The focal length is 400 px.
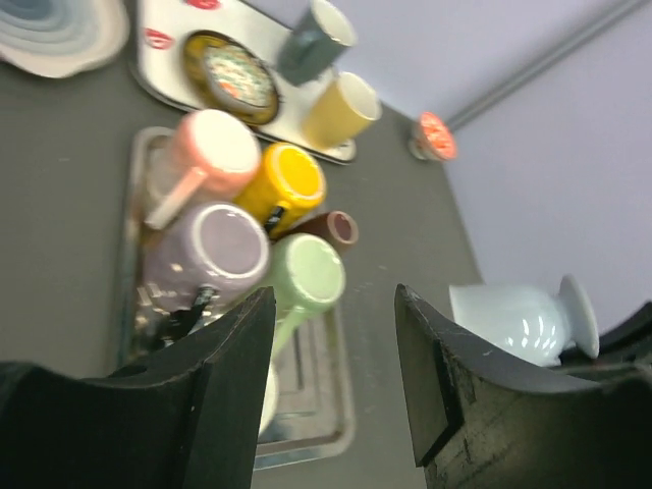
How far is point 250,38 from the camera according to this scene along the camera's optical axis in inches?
24.33

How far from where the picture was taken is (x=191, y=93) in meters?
0.49

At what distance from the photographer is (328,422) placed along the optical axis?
438 millimetres

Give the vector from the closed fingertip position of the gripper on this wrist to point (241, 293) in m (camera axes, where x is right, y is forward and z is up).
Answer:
(-0.083, 0.218, -0.026)

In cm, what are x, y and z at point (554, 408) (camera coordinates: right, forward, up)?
(2.5, 4.5, -1.8)

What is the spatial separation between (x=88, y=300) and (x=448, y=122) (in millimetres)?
923

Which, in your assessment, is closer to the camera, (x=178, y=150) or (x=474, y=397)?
(x=474, y=397)

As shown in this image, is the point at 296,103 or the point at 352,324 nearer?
the point at 352,324

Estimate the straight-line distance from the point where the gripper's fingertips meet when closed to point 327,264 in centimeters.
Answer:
25.9

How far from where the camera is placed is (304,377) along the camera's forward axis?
1.447 ft

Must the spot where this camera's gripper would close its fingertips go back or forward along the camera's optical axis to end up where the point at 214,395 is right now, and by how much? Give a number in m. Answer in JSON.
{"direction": "back", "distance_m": 0.071}

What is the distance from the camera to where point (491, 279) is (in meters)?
0.88

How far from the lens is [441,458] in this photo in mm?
83

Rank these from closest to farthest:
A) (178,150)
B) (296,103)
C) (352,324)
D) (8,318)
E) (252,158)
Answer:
1. (8,318)
2. (178,150)
3. (252,158)
4. (352,324)
5. (296,103)

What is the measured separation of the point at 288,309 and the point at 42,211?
0.23 metres

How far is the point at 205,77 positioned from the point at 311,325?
1.077 feet

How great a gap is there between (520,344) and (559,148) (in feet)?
2.22

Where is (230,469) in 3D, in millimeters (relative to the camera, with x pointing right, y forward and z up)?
(-23, 90, -51)

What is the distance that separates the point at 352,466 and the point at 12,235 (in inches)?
15.54

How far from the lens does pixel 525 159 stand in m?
0.87

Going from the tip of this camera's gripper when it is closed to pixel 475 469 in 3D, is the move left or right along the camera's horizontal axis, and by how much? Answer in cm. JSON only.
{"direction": "right", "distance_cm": 2.4}

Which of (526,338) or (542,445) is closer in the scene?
(542,445)

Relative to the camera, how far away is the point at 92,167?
1.232 ft

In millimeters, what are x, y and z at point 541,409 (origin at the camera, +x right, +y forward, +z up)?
(24, 45, -19)

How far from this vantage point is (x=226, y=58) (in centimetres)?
52.8

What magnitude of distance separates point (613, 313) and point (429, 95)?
1.926 ft

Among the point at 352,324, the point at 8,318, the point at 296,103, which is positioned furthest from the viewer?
the point at 296,103
